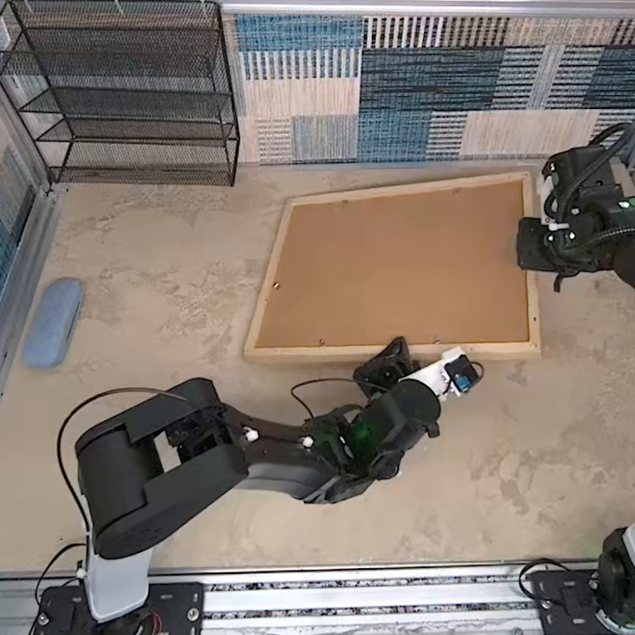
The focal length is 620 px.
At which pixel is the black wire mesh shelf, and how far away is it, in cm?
(111, 89), 112.1 cm
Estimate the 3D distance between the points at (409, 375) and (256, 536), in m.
0.295
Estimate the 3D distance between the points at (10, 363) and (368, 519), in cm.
60.3
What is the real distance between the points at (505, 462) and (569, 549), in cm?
12.7
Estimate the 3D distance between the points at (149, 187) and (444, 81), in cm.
60.1
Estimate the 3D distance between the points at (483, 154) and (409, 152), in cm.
15.4
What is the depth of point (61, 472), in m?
0.491
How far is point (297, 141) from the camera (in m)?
1.237
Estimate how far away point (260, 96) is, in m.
1.152
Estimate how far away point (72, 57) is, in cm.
106.2
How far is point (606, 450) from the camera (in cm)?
88.0
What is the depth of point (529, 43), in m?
1.079
